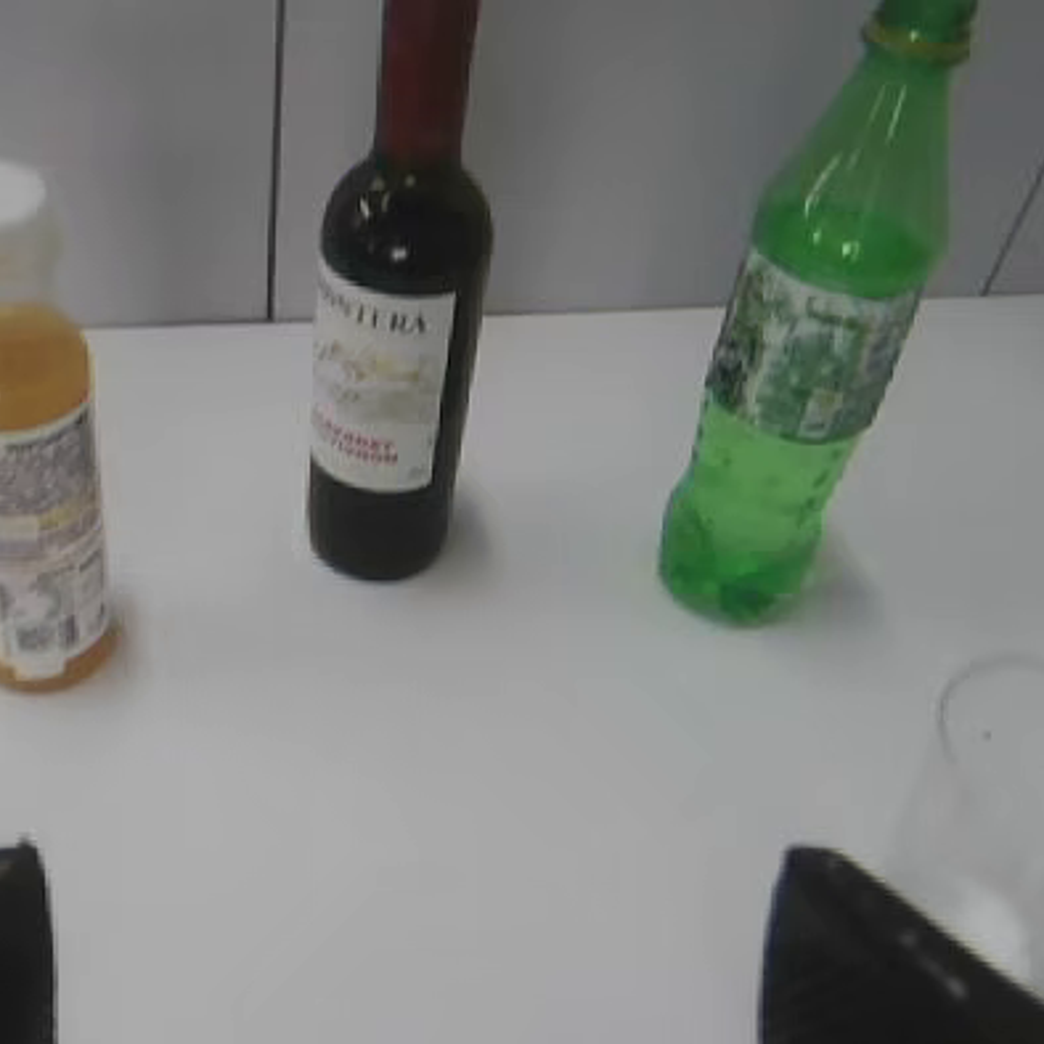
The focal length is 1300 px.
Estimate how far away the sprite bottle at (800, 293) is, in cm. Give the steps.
True size ≈ 5.7 cm
Endpoints: (739, 270), (907, 334)
Apparent size = √((907 − 739)² + (334 − 270)²) = 180 px
Distance from the camera = focal length × true size ÷ apparent size = 1300 × 5.7 ÷ 180 = 41.2 cm
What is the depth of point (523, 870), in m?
0.439
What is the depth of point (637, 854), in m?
0.447
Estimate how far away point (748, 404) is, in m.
0.445
